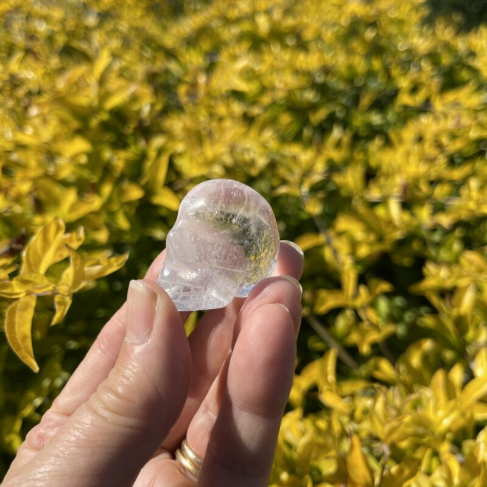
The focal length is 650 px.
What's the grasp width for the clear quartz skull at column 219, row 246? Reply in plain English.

The clear quartz skull at column 219, row 246 has a width of 0.027 metres.

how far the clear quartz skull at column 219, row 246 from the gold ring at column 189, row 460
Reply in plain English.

The estimated distance from the gold ring at column 189, row 460 to the clear quartz skull at column 219, row 246 is 0.061 metres.

